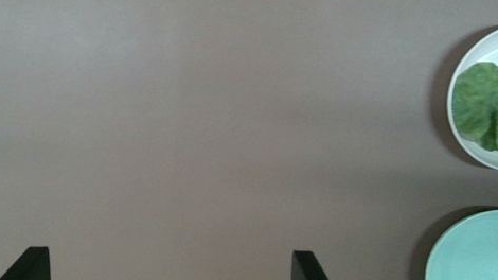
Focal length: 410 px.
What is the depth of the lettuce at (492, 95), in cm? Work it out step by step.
True size ≈ 11.7 cm
Edge pixels: (492, 63), (492, 150)
Size in pixels = 150 - 63 = 87 px
Depth = focal length * true size / size in pixels = 410 * 11.7 / 87 = 55.1 cm
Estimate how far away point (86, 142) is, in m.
0.59
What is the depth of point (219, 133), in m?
0.58
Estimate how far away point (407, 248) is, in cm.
58.7
